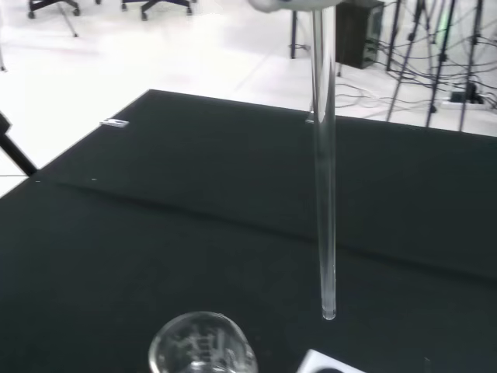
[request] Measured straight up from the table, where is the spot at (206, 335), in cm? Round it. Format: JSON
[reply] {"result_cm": 7}
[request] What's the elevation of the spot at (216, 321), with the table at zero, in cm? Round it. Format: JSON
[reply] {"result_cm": 9}
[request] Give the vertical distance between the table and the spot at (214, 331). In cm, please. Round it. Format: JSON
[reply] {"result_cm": 8}
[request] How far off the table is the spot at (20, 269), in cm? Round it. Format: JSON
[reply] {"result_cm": 0}
